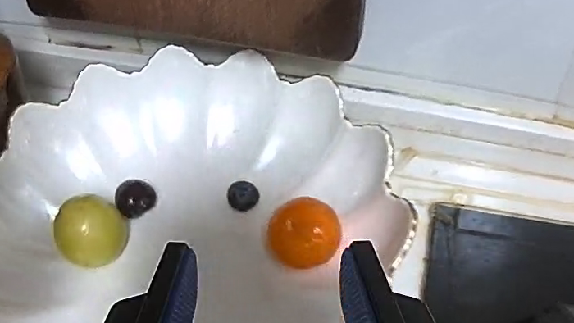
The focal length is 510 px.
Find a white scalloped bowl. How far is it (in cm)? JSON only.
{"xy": [189, 127], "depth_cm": 38.0}
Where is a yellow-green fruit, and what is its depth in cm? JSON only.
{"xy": [89, 230], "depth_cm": 29.3}
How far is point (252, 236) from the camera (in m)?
0.328
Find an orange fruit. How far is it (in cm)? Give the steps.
Pixel: (303, 234)
Edge pixels: (267, 232), (341, 232)
Span in the image = 341 - 267 = 74 px
True span: about 4.4 cm
Distance = focal length * true span / span in the image = 510 * 4.4 / 74 = 30.3 cm
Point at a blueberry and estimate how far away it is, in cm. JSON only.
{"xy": [244, 193], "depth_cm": 33.7}
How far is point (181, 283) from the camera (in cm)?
10.3
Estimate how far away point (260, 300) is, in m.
0.294
